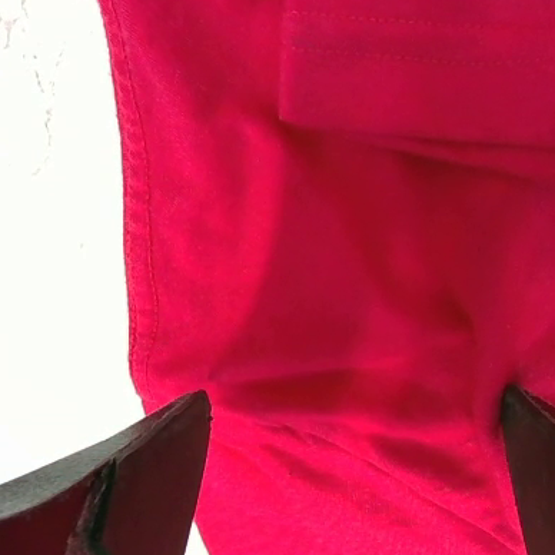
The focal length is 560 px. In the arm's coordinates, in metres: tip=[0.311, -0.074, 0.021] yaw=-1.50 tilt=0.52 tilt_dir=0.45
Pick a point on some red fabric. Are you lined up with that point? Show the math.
Red fabric: at (411, 200)
Going straight down, the gripper lands at: (359, 392)
Offset right in the image ≈ 0.013 m
Offset up in the image ≈ 0.052 m
Image right, in the arm's axes = (cos(yaw), sin(yaw)) = (cos(-1.50), sin(-1.50)) = (0.071, -0.997)
Image up, in the arm's axes = (-sin(yaw), cos(yaw)) = (0.997, 0.071)
Move = offset right × image right + offset up × image up = 0.013 × (0.071, -0.997) + 0.052 × (0.997, 0.071) = (0.053, -0.009) m
Target = tip + move = (0.311, -0.074) + (0.053, -0.009) = (0.364, -0.083) m
Distance to move = √(0.053² + (-0.009)²) = 0.054 m
Lined up (within 0.02 m)? 0.054 ≥ 0.02, so no
